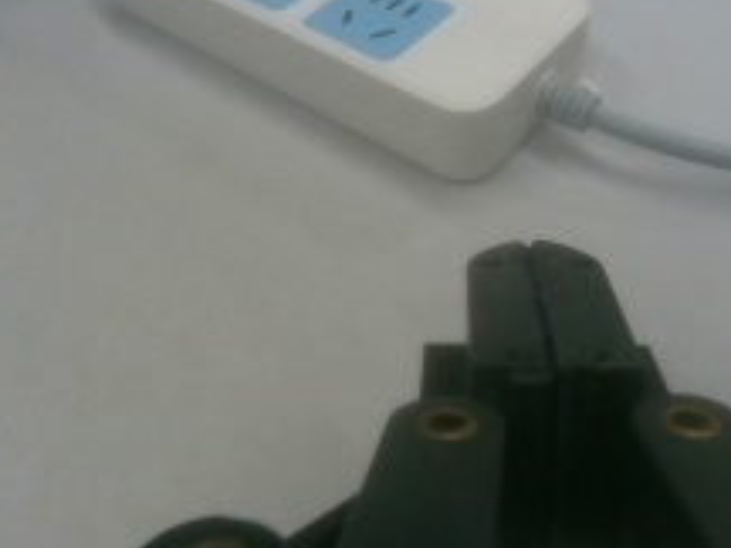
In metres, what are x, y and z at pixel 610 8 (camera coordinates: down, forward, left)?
(-0.100, 0.263, -0.092)

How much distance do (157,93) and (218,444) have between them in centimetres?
13.1

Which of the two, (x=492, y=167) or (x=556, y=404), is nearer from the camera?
(x=556, y=404)

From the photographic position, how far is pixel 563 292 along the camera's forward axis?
97 millimetres

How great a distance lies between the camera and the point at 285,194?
8.71 inches

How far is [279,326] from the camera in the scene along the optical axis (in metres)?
0.194

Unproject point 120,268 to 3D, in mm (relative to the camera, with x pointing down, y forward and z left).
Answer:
(-2, 210, 65)

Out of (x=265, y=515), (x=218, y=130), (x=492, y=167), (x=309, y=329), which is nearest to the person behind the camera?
(x=265, y=515)

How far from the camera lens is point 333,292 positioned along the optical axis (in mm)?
199

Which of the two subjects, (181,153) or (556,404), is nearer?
(556,404)

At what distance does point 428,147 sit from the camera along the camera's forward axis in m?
0.212

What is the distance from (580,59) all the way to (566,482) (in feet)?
0.581

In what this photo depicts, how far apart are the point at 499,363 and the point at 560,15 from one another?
0.546 feet

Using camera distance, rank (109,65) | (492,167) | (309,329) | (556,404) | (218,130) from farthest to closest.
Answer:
(109,65)
(218,130)
(492,167)
(309,329)
(556,404)

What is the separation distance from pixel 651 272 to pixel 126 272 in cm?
14.2

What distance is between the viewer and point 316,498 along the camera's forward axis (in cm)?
16.6

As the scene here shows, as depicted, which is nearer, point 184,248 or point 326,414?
point 326,414

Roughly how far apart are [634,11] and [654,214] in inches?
3.93

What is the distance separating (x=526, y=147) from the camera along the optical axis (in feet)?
0.735

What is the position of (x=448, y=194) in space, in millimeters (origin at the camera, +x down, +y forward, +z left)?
(-24, 215, -25)

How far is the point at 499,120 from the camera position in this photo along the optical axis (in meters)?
0.203

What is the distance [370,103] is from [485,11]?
0.046 metres

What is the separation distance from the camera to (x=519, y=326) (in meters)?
0.089
